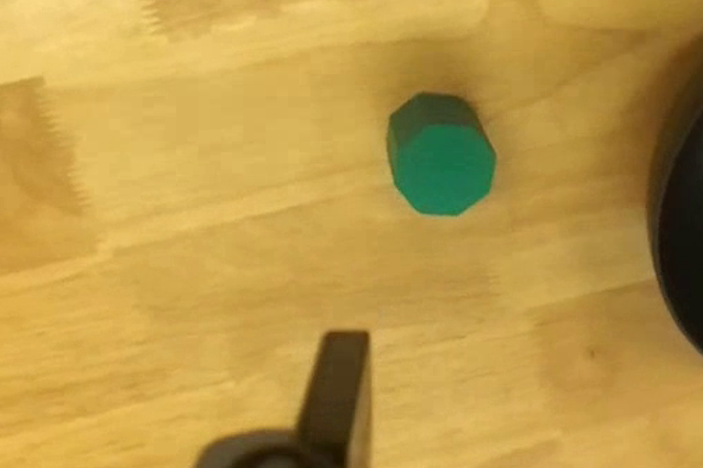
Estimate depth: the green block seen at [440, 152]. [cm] 37.9cm
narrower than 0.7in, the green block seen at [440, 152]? no
